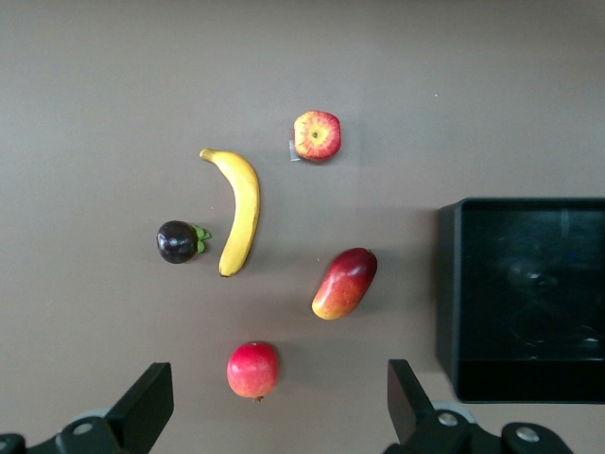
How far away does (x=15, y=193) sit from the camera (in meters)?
0.560

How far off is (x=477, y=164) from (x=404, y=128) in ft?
0.402

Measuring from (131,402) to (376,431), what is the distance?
582 mm

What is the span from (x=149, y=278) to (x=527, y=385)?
1.855 ft

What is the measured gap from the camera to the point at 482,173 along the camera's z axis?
0.543 meters

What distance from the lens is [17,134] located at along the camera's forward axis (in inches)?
21.59

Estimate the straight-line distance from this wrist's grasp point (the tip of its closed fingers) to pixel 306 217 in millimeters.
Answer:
401

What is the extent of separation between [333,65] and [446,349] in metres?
0.434

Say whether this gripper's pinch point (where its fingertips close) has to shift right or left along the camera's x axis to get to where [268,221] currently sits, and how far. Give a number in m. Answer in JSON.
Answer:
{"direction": "left", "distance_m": 0.045}

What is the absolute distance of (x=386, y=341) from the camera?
580 millimetres

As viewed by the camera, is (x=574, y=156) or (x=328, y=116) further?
(x=574, y=156)

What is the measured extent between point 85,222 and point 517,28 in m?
0.701

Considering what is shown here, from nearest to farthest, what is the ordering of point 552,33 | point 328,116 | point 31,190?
1. point 328,116
2. point 552,33
3. point 31,190

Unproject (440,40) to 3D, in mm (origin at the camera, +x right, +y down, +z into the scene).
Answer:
(194, -273, 521)

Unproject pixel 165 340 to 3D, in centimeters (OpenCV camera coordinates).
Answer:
(-22.4, 17.5, 58.7)

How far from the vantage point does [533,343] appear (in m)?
0.574

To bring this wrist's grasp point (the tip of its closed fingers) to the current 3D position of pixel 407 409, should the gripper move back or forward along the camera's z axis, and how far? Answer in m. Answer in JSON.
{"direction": "back", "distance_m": 0.044}

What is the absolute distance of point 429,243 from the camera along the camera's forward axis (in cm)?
55.8

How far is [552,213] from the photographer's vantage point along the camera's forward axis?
0.548 m

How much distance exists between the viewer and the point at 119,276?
57.4 centimetres

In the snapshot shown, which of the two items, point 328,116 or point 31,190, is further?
point 31,190

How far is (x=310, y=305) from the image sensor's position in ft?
1.884

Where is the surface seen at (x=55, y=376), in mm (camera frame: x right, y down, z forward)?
(-413, 240, 599)

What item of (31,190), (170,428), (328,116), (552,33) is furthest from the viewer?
(170,428)

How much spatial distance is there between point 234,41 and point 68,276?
0.444 m

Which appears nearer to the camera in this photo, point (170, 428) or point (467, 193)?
point (467, 193)

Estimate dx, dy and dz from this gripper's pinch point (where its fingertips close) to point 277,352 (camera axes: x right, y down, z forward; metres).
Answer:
(-0.034, 0.132, 0.421)
